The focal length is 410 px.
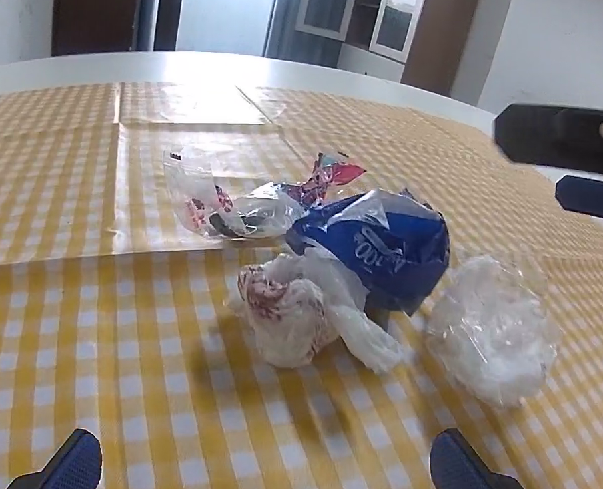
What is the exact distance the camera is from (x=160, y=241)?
0.26 meters

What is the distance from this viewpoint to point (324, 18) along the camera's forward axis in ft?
9.78

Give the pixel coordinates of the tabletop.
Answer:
(388,92)

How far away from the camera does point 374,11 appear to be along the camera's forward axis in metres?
2.62

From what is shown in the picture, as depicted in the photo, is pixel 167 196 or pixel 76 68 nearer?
pixel 167 196

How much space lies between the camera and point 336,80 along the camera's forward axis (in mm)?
960

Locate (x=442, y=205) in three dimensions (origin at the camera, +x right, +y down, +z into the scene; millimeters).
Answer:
(154, -46, 433)

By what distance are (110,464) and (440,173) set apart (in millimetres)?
506

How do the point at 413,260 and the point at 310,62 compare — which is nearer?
the point at 413,260

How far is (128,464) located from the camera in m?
0.13

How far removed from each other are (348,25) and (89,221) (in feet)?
10.45

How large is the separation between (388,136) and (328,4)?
2.92 meters

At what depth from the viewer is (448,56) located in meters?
2.38

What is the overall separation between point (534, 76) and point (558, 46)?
1.083ft

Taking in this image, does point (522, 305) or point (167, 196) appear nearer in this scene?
point (522, 305)

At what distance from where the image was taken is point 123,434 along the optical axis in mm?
145

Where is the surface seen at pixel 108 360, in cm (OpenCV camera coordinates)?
(-9.1, 5.2, 17.4)

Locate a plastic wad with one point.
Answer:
(492, 335)

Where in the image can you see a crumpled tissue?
(290, 315)

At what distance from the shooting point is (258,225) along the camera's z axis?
28.0cm

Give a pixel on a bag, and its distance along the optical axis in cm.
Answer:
[385,249], 19.2 cm
